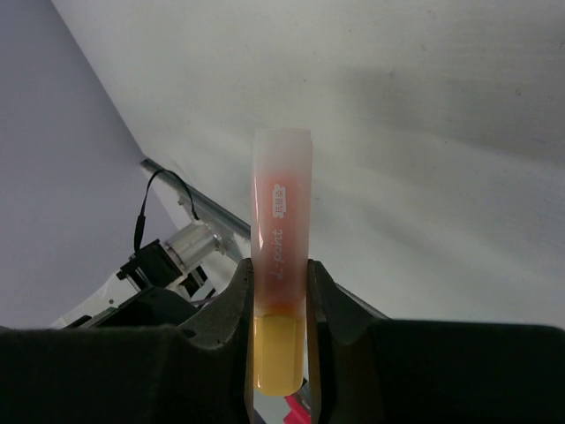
the highlighter at (x=281, y=185) grasp width (millimeters): 22
the highlighter at (x=281, y=185) longest visible dimension (millimeters): 111
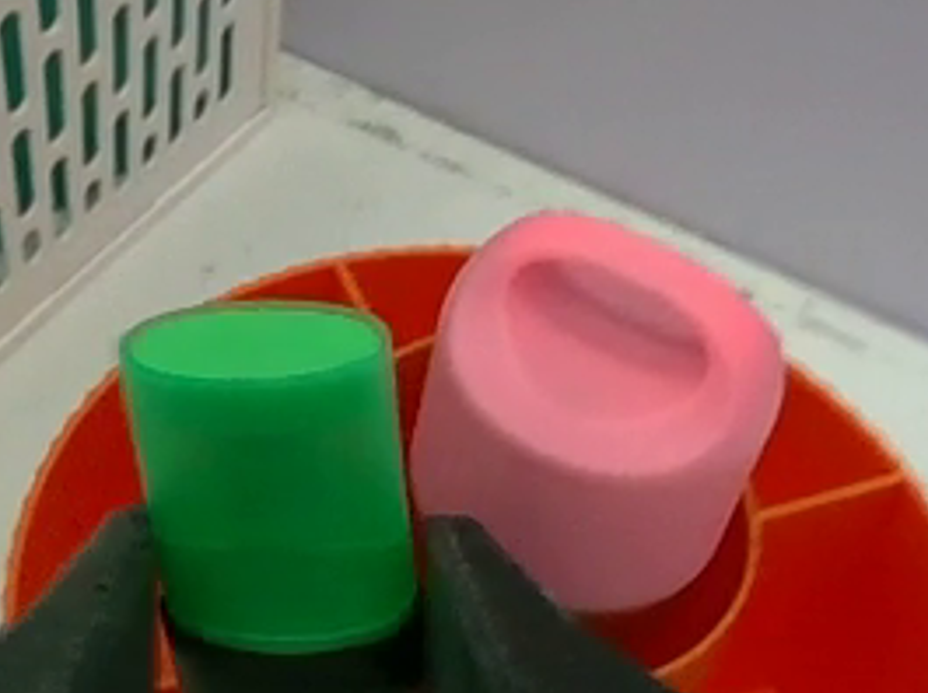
the green cap at (x=260, y=407) grasp width (millimeters): 25
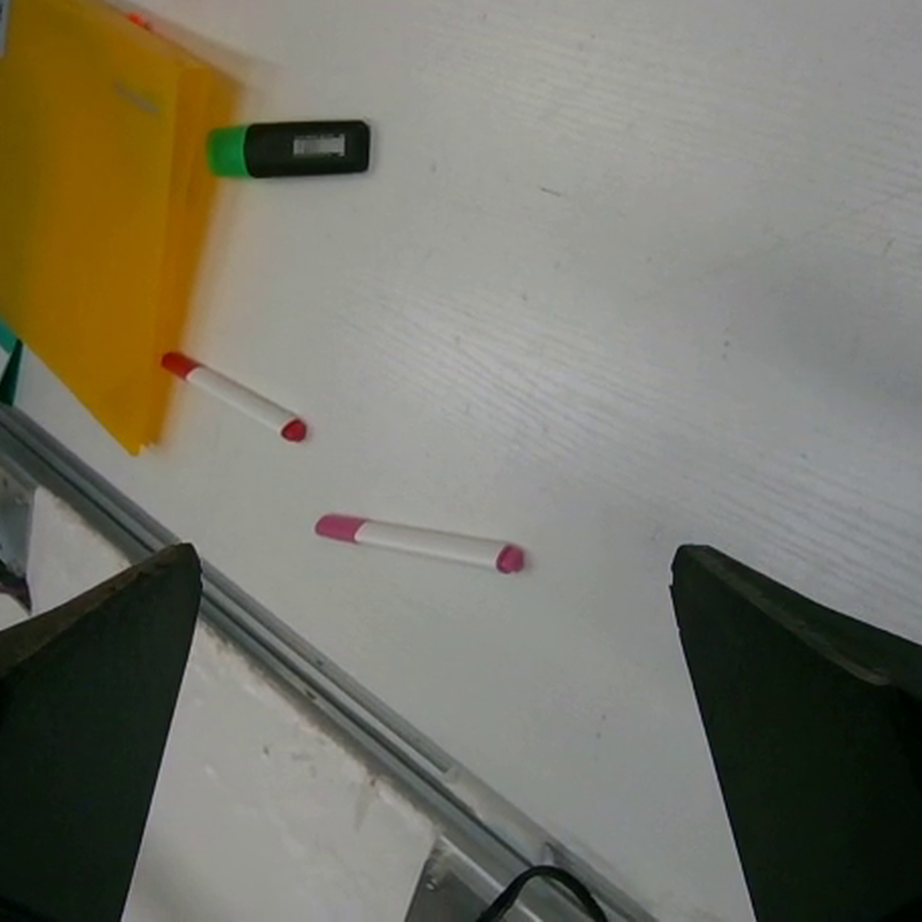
the green highlighter at (x=268, y=150) grasp width (millimeters): 26
